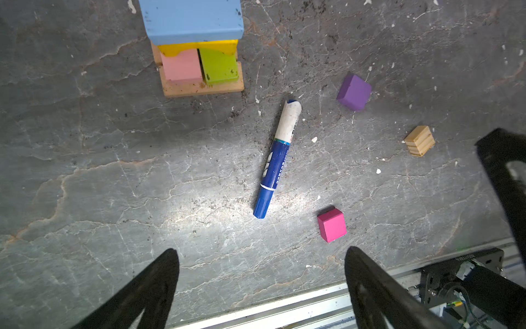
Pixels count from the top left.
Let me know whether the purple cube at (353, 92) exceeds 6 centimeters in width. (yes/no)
No.
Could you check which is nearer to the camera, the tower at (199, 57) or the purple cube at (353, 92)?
The tower.
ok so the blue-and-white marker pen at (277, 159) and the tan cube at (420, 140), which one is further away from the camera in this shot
The tan cube.
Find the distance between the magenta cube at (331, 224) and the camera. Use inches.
9 inches.
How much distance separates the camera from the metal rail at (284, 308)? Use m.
0.25 meters.
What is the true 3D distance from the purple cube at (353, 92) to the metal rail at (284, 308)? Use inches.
11 inches.
